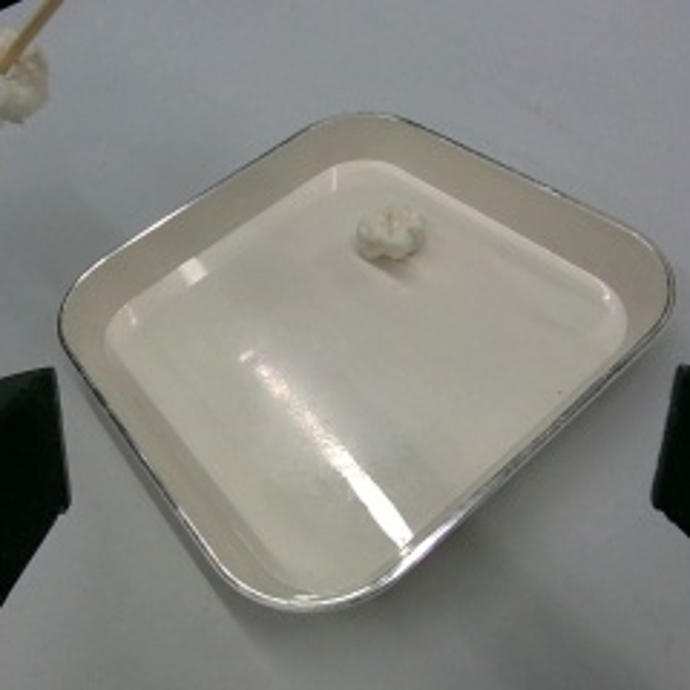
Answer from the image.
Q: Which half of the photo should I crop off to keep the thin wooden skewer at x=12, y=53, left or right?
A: Right
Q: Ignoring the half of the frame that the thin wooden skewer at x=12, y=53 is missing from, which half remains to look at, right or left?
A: Left
